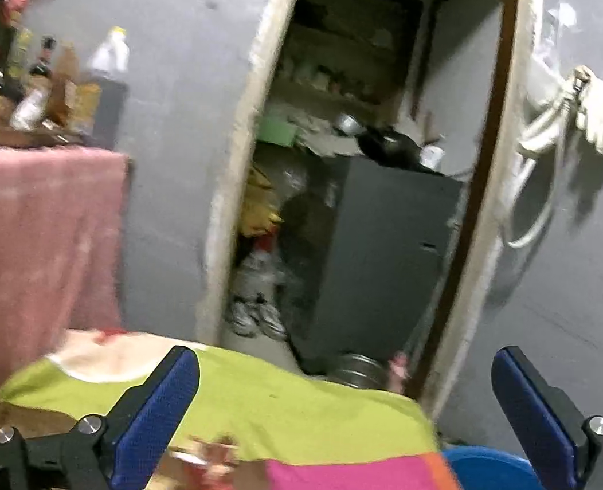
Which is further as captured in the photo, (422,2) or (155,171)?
(422,2)

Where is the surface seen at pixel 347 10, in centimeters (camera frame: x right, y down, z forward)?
(24.6, -147.4, 183.6)

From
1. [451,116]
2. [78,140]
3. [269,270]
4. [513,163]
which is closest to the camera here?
[78,140]

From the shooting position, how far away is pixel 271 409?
1.228 feet

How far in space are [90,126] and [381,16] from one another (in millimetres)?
2023

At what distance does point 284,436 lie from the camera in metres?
0.333

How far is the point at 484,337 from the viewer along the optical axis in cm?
95.2

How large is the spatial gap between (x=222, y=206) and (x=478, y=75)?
1230mm

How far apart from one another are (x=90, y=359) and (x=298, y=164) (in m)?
1.699

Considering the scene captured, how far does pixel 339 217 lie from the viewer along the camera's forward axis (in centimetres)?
117.6

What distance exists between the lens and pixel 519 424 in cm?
7.6

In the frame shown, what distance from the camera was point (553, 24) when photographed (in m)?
0.736

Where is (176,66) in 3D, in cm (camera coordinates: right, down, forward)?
(-28.4, -38.6, 66.7)

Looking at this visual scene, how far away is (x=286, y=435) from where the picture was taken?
335 mm

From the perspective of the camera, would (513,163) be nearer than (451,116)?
Yes

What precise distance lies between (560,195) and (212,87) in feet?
3.039

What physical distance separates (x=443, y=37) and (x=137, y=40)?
5.440 ft

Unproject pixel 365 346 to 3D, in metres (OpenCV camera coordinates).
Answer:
(0.246, 0.395, 1.313)

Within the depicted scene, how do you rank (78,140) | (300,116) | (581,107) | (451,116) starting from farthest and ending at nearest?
(300,116) > (451,116) > (581,107) > (78,140)

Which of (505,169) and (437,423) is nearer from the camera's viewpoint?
(505,169)

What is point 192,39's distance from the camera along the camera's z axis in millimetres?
657

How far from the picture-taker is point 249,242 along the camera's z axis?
1761mm

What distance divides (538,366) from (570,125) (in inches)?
26.81
